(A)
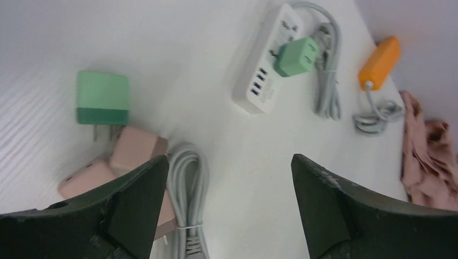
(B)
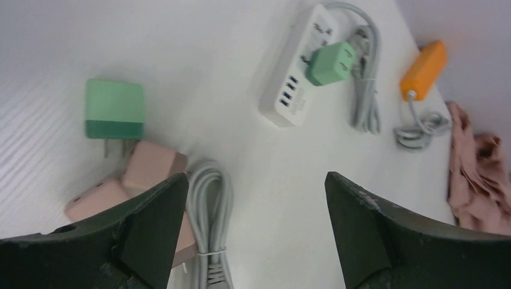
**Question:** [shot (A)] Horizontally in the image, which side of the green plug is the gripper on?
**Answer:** Left

